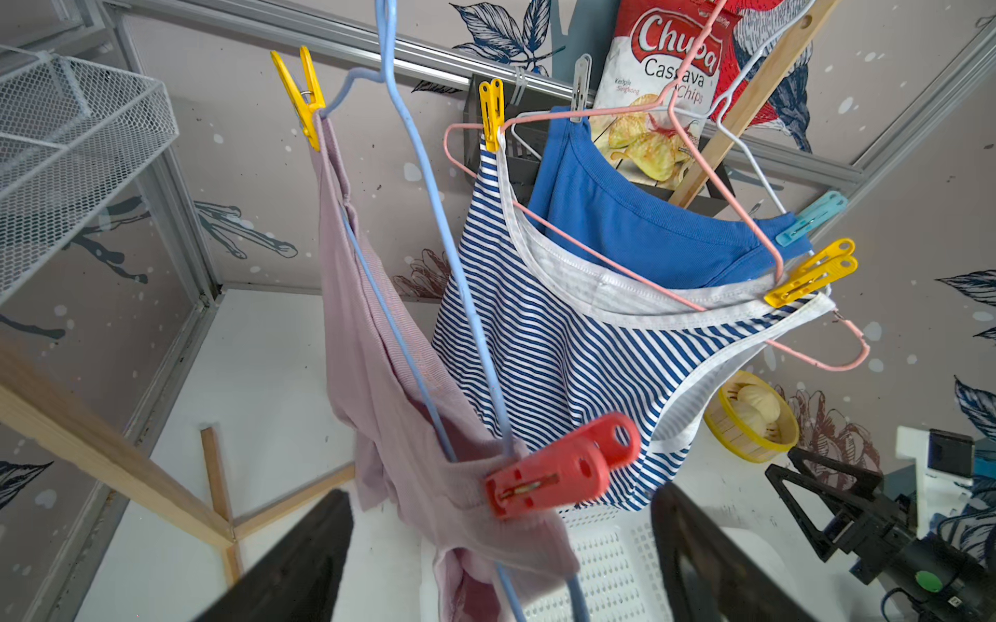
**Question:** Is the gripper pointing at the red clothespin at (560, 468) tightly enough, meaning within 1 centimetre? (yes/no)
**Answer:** No.

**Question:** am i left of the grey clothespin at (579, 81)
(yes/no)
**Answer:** Yes.

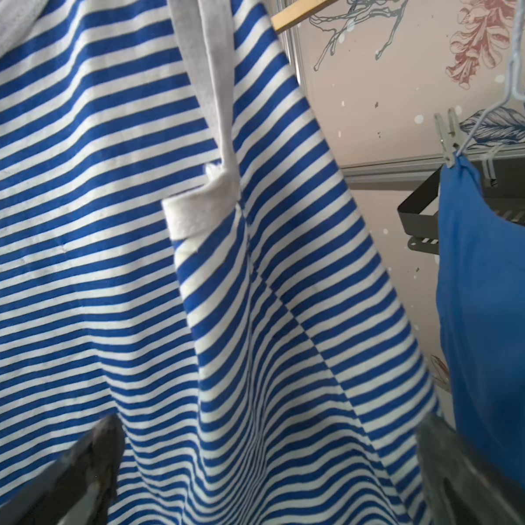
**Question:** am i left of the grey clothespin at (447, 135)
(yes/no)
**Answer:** Yes.

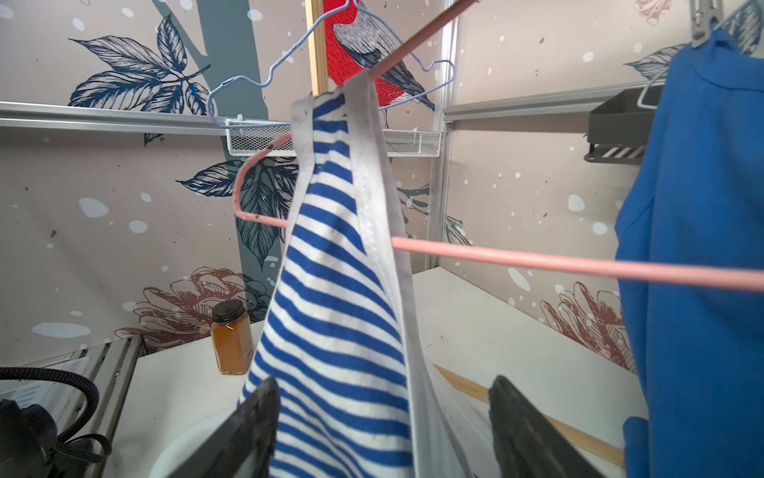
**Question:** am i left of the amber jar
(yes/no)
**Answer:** No.

